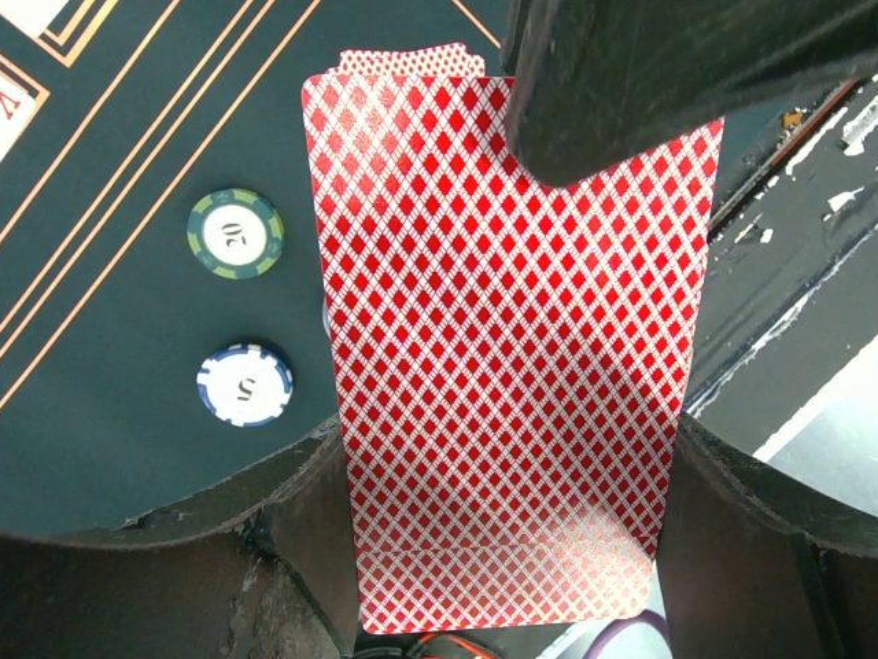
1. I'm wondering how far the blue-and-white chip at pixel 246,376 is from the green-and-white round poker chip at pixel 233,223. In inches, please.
2.8 inches
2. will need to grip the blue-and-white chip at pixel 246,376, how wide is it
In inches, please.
1.6 inches
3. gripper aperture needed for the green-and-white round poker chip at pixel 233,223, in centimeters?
4.1 centimeters
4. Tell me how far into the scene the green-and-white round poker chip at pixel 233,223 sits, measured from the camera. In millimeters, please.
263 millimeters
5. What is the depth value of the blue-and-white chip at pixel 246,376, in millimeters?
281 millimeters
